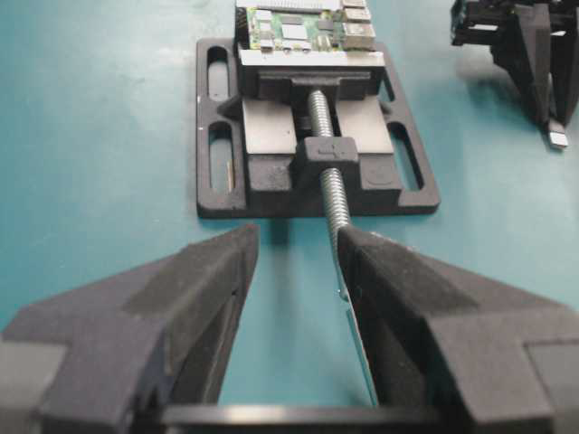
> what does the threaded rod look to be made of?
It looks like shiny silver metal.
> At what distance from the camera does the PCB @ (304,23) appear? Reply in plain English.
It's 17.4 inches away.
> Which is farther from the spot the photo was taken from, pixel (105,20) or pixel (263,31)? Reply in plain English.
Pixel (105,20) is more distant.
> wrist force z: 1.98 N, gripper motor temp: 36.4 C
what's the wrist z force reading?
1.98 N
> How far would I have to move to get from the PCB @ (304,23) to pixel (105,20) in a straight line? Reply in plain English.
~7.7 inches
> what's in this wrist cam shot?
Two dark gripper fingers point toward a black vise with a threaded rod, holding a green circuit board on a teal surface, with a dark tool-like object at the top right.
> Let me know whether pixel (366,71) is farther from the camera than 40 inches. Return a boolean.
false
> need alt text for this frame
A green circuit board held in a black vise on a teal surface, seen between two dark gripper fingers.
